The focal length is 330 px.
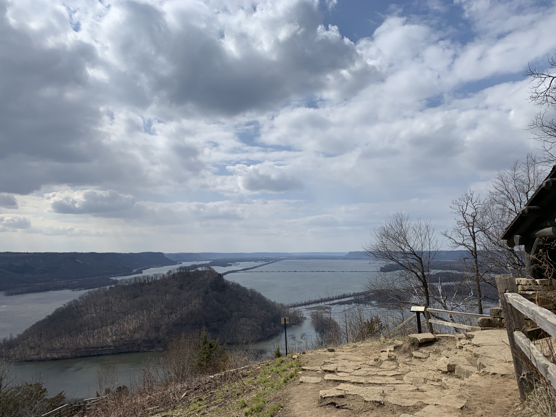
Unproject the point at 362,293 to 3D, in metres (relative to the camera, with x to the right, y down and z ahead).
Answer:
(15.60, 15.72, 61.12)

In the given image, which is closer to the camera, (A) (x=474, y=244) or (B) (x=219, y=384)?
(B) (x=219, y=384)

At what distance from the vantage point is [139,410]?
385 inches

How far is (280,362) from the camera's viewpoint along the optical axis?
9.09m

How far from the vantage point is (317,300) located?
7781 centimetres

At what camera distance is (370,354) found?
8.35 meters

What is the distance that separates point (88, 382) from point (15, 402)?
2850 centimetres

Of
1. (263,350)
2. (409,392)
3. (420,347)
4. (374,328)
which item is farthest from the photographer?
(263,350)

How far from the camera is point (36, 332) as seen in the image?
70.2 meters

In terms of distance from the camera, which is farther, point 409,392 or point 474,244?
point 474,244

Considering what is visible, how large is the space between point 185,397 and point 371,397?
650 centimetres

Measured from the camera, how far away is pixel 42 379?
165ft

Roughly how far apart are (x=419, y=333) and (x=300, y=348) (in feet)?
60.7

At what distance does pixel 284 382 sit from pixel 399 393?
2468 millimetres

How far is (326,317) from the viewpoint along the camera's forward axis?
50.3 m

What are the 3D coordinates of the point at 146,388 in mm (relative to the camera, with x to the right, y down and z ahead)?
(-6677, 9173, 16906)

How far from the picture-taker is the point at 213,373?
1221 cm

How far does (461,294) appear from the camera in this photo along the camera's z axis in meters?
24.9

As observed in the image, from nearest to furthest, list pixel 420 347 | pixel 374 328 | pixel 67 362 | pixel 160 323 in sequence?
pixel 420 347 → pixel 374 328 → pixel 67 362 → pixel 160 323

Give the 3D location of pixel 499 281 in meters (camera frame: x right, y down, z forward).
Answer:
(2.63, 0.86, 3.93)

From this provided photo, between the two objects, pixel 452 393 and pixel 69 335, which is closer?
pixel 452 393

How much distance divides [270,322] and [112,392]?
48794 mm

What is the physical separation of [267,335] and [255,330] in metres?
2.64
